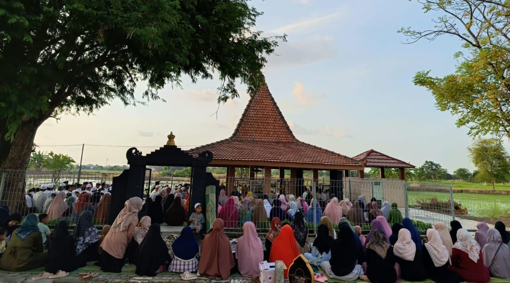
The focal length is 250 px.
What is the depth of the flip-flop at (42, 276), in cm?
447.7
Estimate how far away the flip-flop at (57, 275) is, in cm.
455.5
